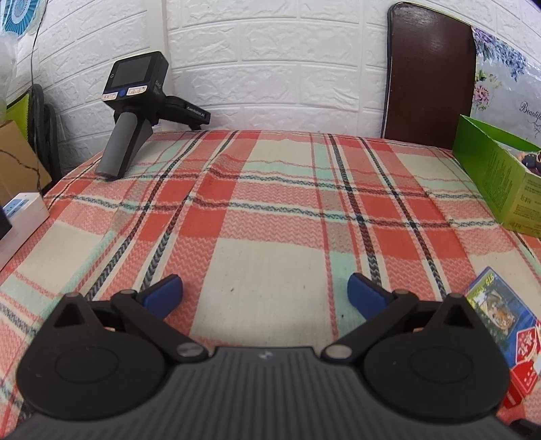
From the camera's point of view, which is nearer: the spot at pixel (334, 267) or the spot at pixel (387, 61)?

The spot at pixel (334, 267).

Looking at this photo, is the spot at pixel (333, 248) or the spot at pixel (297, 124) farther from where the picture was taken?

The spot at pixel (297, 124).

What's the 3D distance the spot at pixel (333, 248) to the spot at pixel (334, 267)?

1.8 centimetres.

